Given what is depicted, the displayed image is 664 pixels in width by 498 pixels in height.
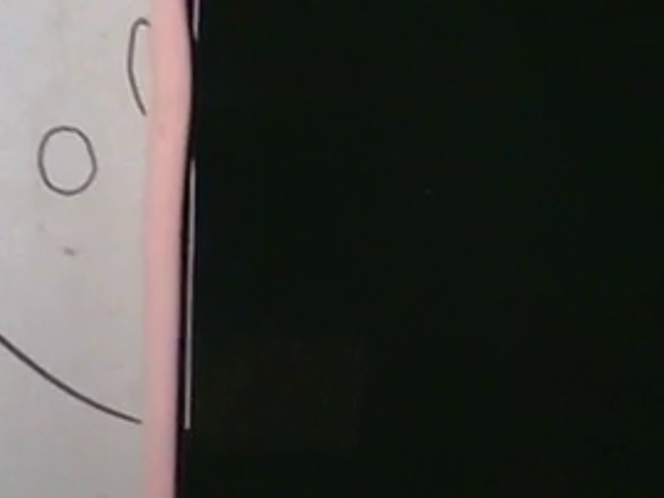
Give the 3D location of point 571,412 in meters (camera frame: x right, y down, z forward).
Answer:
(0.023, 0.016, 0.107)

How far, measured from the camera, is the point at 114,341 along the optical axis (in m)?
0.102

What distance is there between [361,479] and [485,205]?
0.029 meters

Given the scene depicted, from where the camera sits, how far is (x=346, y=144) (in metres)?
0.104

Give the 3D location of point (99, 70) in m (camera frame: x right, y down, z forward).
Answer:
(-0.022, -0.017, 0.102)

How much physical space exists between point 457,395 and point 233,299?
24 mm

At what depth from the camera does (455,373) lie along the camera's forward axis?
106 mm

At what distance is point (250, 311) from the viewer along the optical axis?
10.3 cm

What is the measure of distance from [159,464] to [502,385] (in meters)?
0.035

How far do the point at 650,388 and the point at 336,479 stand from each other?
0.104 ft

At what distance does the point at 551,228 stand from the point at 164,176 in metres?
0.037

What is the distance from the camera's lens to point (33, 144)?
101 mm

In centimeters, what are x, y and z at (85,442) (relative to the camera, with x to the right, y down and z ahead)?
(-2.5, 1.9, 10.2)

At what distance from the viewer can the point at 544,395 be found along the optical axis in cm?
10.7

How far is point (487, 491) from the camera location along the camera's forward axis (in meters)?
0.106

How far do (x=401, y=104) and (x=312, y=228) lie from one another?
0.014m

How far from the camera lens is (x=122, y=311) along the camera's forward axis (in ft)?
0.336

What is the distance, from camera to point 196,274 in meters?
0.102
